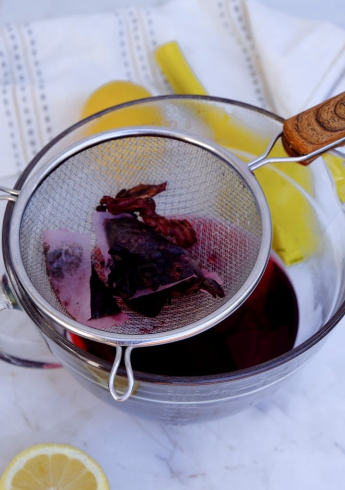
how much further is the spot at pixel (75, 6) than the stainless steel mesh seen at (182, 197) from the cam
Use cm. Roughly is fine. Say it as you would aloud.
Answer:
twenty centimetres
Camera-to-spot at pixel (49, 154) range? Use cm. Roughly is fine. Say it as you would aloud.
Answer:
fifty-eight centimetres
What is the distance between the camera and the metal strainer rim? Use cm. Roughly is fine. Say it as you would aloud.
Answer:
forty-nine centimetres
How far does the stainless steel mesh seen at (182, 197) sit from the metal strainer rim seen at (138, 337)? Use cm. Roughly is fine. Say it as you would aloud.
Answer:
fifteen centimetres
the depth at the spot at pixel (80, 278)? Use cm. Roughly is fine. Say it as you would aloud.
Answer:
fifty-six centimetres
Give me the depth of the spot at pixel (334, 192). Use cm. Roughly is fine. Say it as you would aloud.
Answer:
fifty-eight centimetres
